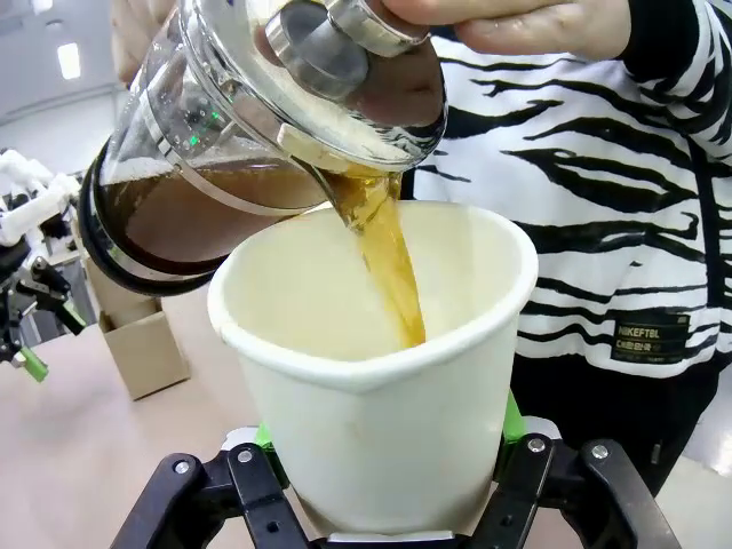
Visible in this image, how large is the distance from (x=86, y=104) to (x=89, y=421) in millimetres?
6167

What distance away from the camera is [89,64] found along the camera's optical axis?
11.488ft

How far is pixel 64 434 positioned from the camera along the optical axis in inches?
14.93

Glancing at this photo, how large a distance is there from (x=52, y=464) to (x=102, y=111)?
6.210 meters

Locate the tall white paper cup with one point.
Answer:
[379,390]

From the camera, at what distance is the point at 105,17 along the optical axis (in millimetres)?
2511

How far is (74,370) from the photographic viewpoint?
532 mm

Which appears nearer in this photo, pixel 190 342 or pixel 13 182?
pixel 190 342

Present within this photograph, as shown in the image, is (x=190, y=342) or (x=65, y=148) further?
(x=65, y=148)

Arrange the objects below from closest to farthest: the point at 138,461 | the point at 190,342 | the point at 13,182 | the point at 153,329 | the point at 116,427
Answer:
the point at 138,461, the point at 116,427, the point at 153,329, the point at 190,342, the point at 13,182

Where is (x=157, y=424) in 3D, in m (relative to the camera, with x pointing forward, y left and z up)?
(0.394, 0.225, -0.152)

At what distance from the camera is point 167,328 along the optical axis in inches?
17.83

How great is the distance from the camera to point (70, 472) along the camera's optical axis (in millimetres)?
316

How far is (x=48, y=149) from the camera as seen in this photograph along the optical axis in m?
4.389

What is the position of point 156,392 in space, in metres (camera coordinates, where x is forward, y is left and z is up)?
(0.459, 0.259, -0.134)

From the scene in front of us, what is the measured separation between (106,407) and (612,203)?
1.862 feet

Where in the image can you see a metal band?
(219, 193)

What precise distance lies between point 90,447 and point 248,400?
0.626 ft

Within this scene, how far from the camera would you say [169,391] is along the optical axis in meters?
0.456
